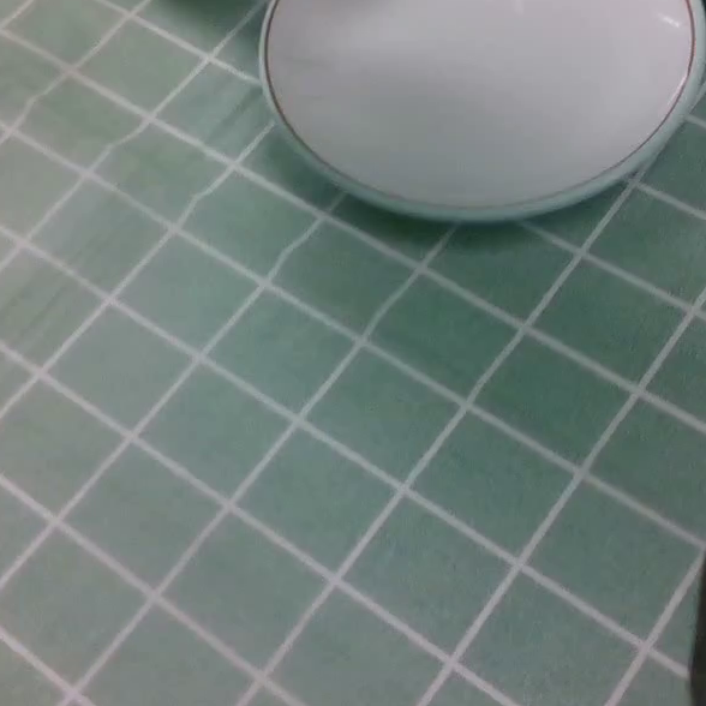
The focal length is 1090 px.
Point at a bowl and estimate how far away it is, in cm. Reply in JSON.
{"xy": [485, 37], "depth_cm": 46.8}
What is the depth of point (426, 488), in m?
0.385
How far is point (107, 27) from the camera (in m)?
0.500
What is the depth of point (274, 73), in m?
0.455
